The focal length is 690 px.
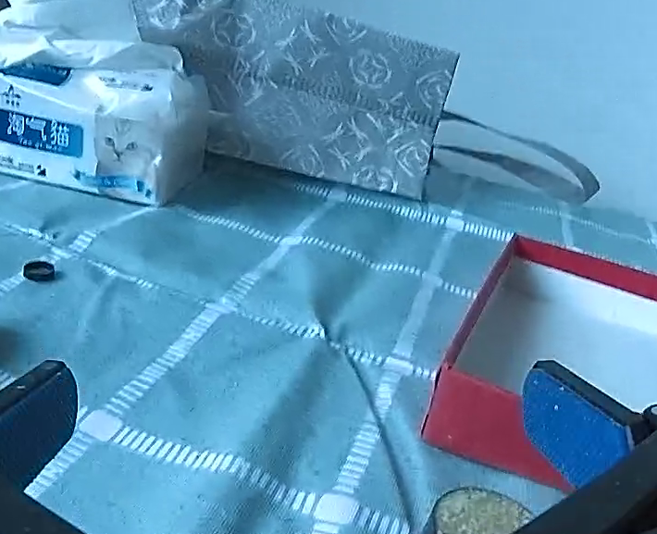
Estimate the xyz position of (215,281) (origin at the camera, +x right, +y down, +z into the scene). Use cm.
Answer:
(-5.7, 0.8, 34.6)

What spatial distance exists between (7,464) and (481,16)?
749 mm

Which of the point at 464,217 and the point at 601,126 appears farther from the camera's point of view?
the point at 601,126

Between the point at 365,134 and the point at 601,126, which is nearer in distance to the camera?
the point at 365,134

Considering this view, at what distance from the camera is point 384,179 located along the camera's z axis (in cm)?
50.9

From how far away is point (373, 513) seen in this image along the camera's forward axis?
217mm

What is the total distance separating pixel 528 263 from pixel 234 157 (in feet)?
0.84

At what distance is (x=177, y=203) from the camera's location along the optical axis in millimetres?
438

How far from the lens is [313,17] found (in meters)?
0.49

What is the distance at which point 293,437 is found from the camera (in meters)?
0.25

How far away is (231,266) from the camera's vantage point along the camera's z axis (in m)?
0.37

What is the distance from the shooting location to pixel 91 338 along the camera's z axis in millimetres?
279

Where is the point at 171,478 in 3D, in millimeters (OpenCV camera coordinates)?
(-50, 69, 214)

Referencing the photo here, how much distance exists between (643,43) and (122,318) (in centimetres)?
66.3

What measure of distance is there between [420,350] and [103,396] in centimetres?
14.9

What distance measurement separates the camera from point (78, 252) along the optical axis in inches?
13.50

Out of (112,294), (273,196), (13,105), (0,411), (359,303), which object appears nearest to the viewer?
(0,411)

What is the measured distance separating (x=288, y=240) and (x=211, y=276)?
7.5cm

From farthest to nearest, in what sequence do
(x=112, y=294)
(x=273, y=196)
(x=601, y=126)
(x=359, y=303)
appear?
(x=601, y=126) → (x=273, y=196) → (x=359, y=303) → (x=112, y=294)

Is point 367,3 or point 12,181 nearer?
point 12,181

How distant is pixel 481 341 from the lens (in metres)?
0.32

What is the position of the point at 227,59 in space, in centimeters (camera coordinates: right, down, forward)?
(-7.7, -15.7, 50.8)

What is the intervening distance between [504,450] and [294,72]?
0.35m
